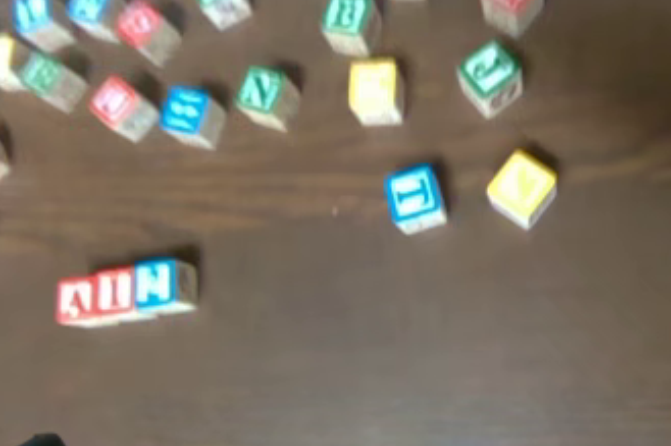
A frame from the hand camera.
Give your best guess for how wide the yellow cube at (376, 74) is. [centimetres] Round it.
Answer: About 3 centimetres, judging by the image.
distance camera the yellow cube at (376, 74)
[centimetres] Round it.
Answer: That's 43 centimetres.
